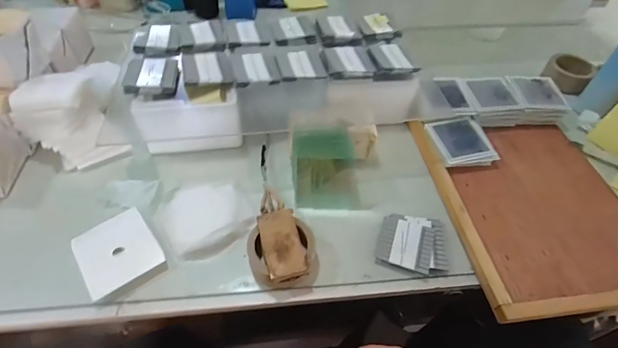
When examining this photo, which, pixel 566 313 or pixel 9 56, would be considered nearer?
pixel 566 313

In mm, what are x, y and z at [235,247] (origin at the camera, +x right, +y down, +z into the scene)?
(-106, 106, 509)

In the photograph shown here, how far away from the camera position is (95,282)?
1.512 ft

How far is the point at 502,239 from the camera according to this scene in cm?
53.1

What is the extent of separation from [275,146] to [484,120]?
40.8 centimetres

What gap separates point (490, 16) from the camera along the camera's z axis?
118.0 centimetres

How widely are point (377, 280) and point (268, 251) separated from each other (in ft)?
0.516

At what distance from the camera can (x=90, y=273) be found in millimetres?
466

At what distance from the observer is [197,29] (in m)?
0.688

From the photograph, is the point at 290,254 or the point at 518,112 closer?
the point at 290,254

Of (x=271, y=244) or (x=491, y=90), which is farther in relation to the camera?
(x=491, y=90)

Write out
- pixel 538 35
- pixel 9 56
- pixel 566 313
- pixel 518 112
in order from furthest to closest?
pixel 538 35 > pixel 518 112 > pixel 9 56 > pixel 566 313

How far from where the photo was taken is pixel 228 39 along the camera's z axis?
26.77 inches

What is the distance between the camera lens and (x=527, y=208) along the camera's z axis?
56.9cm

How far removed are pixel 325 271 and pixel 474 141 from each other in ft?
1.196

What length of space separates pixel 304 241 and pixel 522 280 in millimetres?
308

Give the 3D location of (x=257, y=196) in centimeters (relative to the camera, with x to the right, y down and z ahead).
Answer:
(-8.3, 3.6, 56.3)

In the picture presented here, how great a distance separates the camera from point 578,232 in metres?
0.538

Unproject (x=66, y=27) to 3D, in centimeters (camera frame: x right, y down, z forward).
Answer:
(-52.2, -31.6, 75.7)

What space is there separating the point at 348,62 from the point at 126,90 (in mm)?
380

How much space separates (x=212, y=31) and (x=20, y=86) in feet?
1.091

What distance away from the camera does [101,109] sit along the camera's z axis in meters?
0.655

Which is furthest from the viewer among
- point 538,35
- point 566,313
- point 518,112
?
point 538,35
